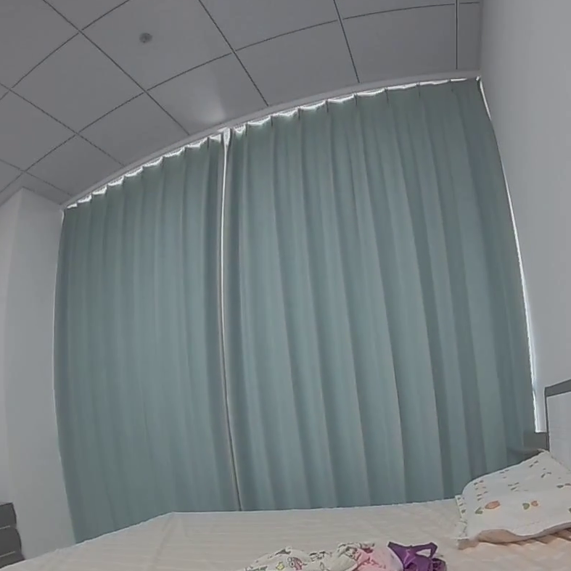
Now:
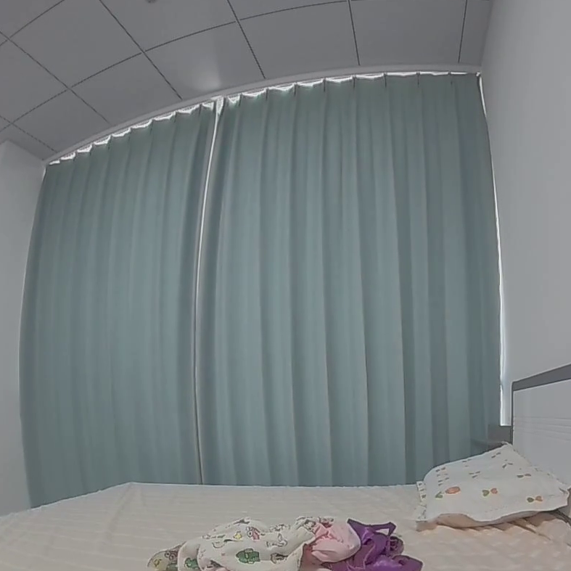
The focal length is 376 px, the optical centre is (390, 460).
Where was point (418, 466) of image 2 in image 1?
[455, 479]
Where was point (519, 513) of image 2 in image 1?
[561, 524]
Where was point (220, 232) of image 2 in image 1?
[241, 261]
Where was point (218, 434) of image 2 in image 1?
[254, 459]
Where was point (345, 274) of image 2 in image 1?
[367, 292]
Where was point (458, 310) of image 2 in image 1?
[484, 319]
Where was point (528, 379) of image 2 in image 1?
[561, 384]
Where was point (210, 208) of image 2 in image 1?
[228, 239]
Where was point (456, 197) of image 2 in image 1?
[470, 205]
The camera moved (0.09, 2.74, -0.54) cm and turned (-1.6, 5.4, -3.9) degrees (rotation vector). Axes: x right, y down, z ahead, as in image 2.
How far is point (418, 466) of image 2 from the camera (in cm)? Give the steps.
Same point in image 1: (455, 479)
Lens distortion: small
Corrected for the turn = (455, 479) rotated by (1.6, -5.4, 3.9) degrees = (418, 471)
Disparity in y = 471 - 466 = 5 px, too small to triangulate
Depth ≈ 205.9 cm
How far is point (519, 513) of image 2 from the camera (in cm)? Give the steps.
Same point in image 1: (561, 524)
Lens distortion: too large to triangulate
Depth ≈ 100.4 cm
